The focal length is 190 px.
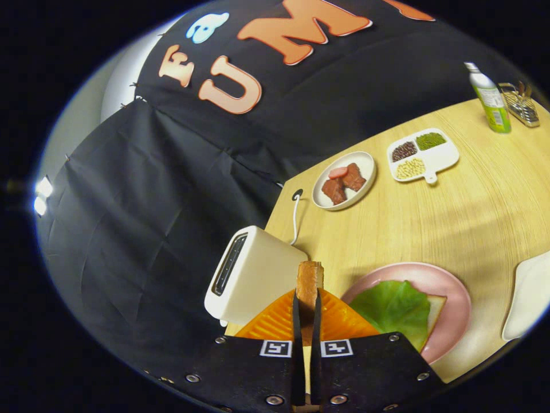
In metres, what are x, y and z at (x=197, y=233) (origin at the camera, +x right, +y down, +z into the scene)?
(-0.407, 0.151, 0.911)

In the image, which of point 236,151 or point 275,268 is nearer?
point 275,268

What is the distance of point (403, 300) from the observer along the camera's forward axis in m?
0.172

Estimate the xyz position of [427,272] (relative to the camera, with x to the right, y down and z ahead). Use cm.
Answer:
(19.5, 10.0, 17.1)

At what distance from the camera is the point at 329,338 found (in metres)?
0.068

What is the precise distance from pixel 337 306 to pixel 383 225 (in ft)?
0.882

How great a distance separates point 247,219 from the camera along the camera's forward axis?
109.9 centimetres

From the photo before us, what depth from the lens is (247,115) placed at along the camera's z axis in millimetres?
772

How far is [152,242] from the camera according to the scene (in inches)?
30.34

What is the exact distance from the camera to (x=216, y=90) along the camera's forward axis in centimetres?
66.7

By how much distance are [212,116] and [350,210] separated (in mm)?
863

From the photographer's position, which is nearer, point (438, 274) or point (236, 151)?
point (438, 274)

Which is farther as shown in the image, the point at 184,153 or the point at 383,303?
the point at 184,153

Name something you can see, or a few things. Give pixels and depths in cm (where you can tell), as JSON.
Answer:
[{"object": "pink plate", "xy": [455, 298], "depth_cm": 11.3}, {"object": "white tray", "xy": [538, 289]}, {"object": "white toaster", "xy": [254, 275], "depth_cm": 29.5}, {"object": "green bottle", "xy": [490, 101]}, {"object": "wire rack", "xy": [520, 106]}, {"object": "green leaf", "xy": [394, 307], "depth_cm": 17.6}]

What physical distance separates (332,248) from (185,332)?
0.890 metres

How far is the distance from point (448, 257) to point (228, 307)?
34.5 cm

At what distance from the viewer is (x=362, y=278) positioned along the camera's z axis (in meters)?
0.248

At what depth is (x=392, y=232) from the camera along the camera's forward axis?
28.4cm
